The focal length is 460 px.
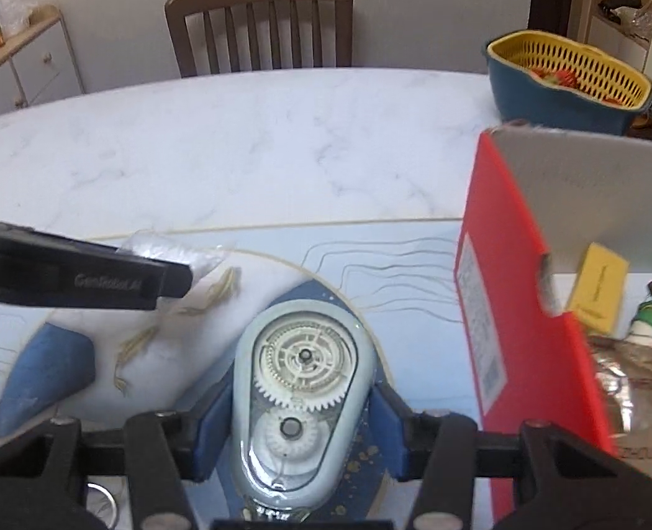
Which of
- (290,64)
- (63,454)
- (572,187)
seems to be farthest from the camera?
(290,64)

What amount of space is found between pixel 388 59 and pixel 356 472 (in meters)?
1.202

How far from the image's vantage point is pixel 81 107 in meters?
0.529

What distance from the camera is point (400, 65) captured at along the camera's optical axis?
121.0 centimetres

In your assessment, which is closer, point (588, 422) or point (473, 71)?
point (588, 422)

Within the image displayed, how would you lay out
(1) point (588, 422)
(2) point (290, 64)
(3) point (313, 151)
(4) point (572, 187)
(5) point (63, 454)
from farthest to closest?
(2) point (290, 64)
(3) point (313, 151)
(4) point (572, 187)
(1) point (588, 422)
(5) point (63, 454)

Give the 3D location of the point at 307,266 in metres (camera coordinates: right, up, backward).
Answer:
(-0.012, -0.001, -0.313)

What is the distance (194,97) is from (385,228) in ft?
1.029

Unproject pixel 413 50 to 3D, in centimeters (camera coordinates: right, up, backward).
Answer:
(24.7, 59.8, -117.8)

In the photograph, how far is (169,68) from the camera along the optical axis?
1.159m

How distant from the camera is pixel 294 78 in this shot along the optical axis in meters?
0.530

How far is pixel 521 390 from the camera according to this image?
0.177 m

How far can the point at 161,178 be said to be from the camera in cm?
39.6

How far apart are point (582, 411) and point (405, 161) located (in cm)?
30.6

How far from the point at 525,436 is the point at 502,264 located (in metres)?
0.133

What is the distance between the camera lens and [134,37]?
1.081 metres

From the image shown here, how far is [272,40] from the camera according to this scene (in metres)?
1.077

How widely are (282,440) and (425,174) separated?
0.994 ft

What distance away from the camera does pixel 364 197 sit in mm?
364

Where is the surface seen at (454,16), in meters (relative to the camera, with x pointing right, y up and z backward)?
(0.357, 0.684, -1.107)

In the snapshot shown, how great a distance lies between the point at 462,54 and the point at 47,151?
112.8 centimetres

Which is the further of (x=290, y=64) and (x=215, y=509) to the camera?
(x=290, y=64)
